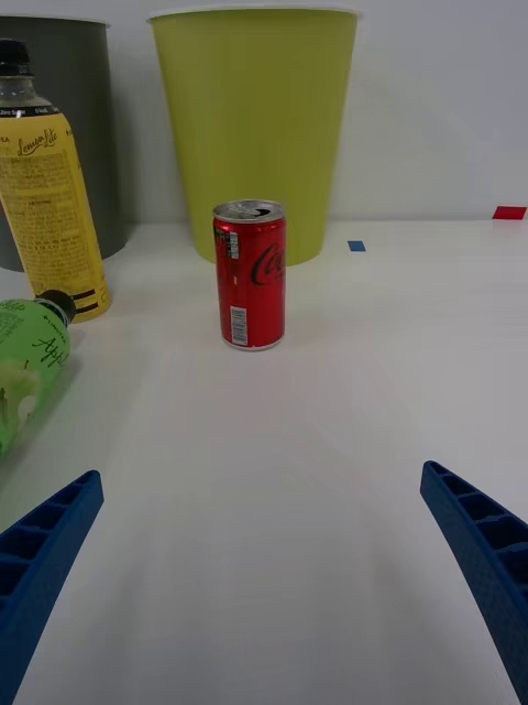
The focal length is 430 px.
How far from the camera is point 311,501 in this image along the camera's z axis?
227 mm

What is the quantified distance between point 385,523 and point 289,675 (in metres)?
0.083

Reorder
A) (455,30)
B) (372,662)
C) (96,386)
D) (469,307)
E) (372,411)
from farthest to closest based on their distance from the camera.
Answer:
1. (455,30)
2. (469,307)
3. (96,386)
4. (372,411)
5. (372,662)

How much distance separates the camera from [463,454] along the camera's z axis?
253mm

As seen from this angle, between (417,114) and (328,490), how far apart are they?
512 millimetres

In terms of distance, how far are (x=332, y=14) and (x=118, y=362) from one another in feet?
1.090

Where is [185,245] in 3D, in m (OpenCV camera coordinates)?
(-0.098, -0.138, 0.549)

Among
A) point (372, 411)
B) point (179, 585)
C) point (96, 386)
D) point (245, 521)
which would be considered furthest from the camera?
point (96, 386)

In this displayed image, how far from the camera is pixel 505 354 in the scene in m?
0.338

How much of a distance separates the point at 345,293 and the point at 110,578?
32.1 centimetres

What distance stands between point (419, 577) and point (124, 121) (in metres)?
0.583

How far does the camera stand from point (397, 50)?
49.9 centimetres

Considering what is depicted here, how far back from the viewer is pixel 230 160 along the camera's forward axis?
41.2 centimetres

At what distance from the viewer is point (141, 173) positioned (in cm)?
58.3

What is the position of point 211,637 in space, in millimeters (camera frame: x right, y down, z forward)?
(-21, 115, 173)

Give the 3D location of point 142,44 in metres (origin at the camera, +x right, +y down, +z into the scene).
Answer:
(-0.139, -0.358, 0.495)

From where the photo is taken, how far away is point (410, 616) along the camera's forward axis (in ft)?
0.587

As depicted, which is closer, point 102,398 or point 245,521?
point 245,521

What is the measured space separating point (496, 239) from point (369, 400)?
15.37 inches

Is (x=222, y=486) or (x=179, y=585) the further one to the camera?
(x=222, y=486)

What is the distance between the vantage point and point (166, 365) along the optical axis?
33.1 cm

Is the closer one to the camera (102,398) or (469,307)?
(102,398)

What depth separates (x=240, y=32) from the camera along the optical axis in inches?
13.42
